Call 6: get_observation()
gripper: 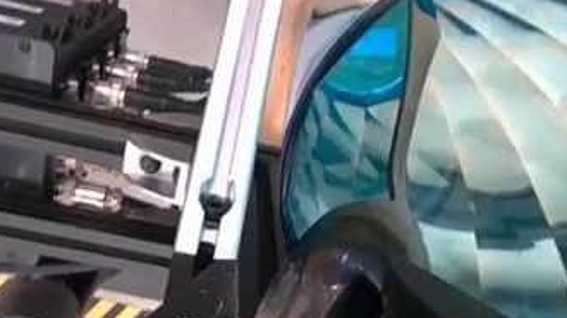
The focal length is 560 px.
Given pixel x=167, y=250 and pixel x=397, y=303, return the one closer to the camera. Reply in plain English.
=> Going with pixel x=397, y=303.
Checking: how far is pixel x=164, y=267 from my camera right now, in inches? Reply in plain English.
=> The depth is 10.7 in.
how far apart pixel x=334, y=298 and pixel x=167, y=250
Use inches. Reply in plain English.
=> ~7.1 in
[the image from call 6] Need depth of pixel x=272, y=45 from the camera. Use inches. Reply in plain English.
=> About 8.0 in.
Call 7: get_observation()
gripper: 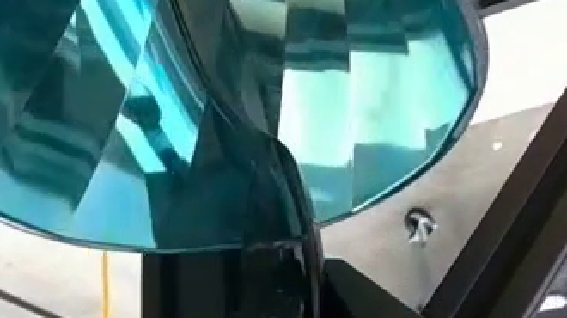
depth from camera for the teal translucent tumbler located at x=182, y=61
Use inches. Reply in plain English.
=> 5.2 in from the camera.
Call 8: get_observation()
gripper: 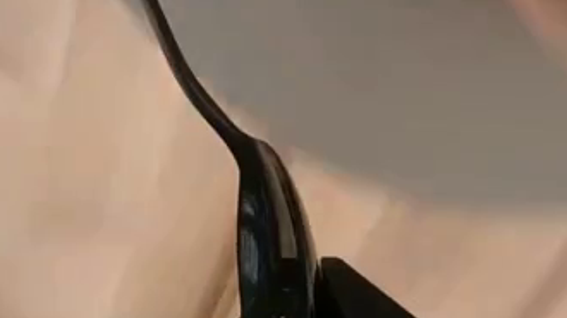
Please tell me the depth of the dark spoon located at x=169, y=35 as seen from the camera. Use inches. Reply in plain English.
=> About 7.9 in.
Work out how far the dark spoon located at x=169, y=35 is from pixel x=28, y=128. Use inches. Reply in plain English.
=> The distance is about 2.7 in.
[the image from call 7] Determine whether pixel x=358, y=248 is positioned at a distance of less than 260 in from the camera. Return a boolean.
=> True
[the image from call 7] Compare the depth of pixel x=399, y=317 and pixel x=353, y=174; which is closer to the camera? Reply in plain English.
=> Pixel x=399, y=317 is the nearer one.
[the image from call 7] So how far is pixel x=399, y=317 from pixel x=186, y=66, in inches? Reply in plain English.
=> Somewhere around 3.2 in.
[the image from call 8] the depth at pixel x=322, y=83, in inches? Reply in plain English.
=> 8.3 in, roughly.
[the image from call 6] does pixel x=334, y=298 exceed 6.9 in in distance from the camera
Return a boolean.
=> False
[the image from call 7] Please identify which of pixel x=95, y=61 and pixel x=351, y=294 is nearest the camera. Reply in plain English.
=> Pixel x=351, y=294 is in front.
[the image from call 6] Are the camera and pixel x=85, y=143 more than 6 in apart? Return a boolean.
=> True
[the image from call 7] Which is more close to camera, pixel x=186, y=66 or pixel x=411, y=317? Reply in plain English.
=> Pixel x=411, y=317, I think.
